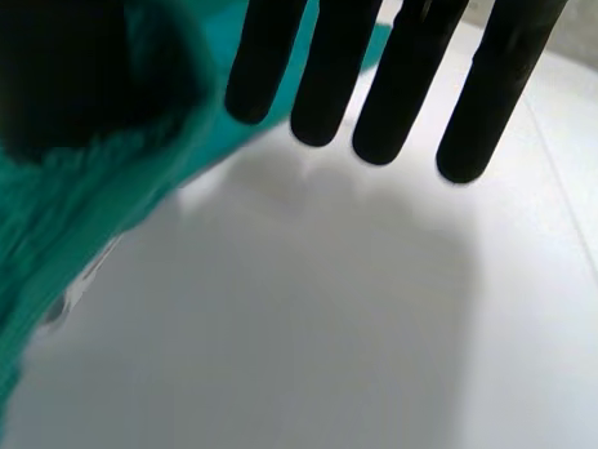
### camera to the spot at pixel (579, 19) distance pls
approximately 20.6 inches

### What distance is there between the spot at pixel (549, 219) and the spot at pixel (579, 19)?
approximately 15.6 inches

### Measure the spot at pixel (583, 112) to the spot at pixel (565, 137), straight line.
approximately 2.8 inches

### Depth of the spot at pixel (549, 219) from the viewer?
approximately 9.4 inches

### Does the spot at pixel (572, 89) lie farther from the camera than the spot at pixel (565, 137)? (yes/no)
yes

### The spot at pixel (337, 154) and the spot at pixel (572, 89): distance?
approximately 13.0 inches

